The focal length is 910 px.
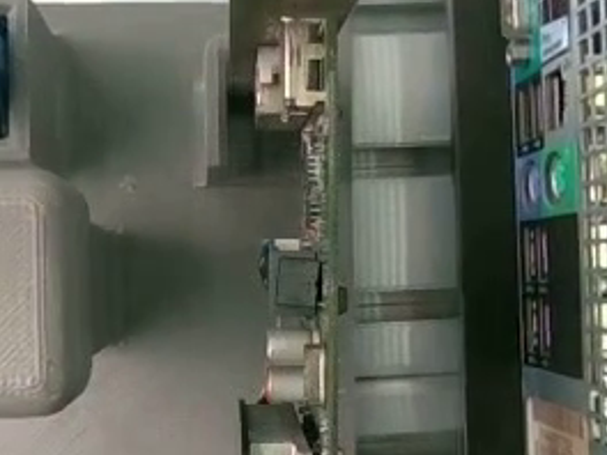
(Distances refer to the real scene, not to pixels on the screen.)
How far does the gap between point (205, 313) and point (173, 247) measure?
20mm

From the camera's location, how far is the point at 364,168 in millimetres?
250

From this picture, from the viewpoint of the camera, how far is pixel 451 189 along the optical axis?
9.83 inches

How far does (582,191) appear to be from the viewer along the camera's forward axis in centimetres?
19.5

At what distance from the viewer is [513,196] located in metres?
0.234

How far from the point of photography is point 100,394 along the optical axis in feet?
0.770

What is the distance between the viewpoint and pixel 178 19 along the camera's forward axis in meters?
0.244

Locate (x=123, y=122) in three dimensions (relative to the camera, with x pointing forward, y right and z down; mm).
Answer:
(240, -48, -27)

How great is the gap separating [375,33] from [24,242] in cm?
17.0

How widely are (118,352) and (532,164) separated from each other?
0.115 meters

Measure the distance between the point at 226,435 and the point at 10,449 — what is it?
58 mm

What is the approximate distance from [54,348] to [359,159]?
0.523 ft

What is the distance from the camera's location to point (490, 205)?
0.235 metres

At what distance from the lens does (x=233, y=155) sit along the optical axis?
0.221 m

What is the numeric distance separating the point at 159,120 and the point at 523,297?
0.104 metres

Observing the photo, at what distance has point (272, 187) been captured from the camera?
0.242 meters

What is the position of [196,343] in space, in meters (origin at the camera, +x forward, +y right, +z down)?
(0.238, -0.029, 0.031)

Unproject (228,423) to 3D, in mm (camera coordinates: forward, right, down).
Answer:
(238, -20, 53)
